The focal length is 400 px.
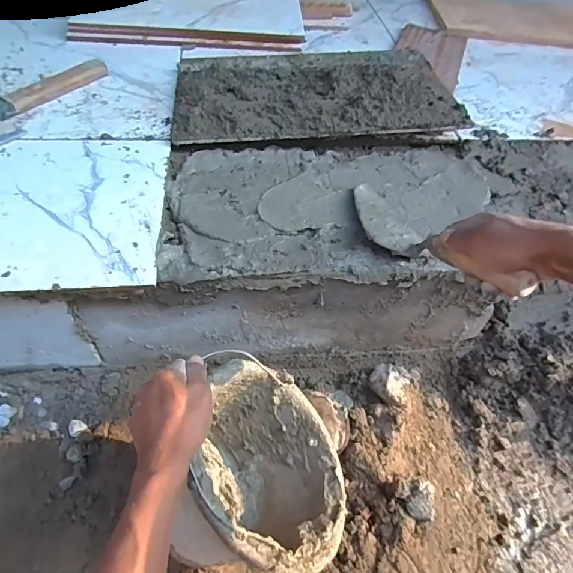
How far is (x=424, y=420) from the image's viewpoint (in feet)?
2.130

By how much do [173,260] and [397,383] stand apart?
15.75 inches

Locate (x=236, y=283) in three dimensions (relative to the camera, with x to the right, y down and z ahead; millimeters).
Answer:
(-63, -3, 513)

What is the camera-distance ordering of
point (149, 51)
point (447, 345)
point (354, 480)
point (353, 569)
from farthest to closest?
point (149, 51) → point (447, 345) → point (354, 480) → point (353, 569)

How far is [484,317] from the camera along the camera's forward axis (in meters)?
0.635

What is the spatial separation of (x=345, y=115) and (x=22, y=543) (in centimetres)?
76.6

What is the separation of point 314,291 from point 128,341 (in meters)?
0.282

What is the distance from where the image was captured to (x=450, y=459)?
0.617 m

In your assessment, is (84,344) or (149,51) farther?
(149,51)

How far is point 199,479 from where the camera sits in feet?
1.186

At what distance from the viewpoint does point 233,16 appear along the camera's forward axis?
908 mm

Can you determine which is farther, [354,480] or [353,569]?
[354,480]

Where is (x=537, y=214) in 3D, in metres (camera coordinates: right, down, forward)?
(0.428, -0.124, 0.691)

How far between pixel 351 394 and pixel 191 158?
1.523 ft

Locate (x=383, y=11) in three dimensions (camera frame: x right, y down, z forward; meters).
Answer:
(0.267, -0.758, 1.116)

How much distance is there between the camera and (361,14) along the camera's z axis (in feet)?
3.593

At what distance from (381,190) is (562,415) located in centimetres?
46.9

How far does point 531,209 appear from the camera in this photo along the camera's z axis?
0.694m

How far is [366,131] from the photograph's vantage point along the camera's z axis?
2.176 ft

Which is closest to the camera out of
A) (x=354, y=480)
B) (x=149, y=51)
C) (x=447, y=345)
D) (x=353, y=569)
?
(x=353, y=569)

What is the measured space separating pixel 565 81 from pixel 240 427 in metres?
1.014

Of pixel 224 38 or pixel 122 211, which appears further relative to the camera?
pixel 224 38

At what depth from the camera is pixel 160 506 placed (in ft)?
1.003
